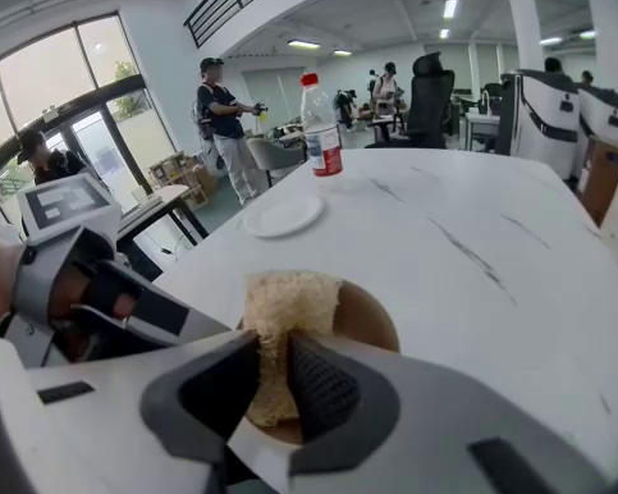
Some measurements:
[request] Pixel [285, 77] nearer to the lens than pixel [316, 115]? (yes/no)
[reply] no
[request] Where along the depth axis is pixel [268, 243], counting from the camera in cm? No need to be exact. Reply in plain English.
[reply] That's 30 cm.
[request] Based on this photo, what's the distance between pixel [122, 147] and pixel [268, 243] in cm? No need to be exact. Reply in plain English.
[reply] Best guess: 401 cm.
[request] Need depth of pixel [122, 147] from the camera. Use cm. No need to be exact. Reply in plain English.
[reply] Roughly 216 cm from the viewpoint.
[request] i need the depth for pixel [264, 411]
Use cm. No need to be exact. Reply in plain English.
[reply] Depth: 10 cm.
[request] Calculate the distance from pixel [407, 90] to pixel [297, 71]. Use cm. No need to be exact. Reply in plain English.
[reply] ~301 cm
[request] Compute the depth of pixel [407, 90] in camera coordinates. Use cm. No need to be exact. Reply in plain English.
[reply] The depth is 377 cm.
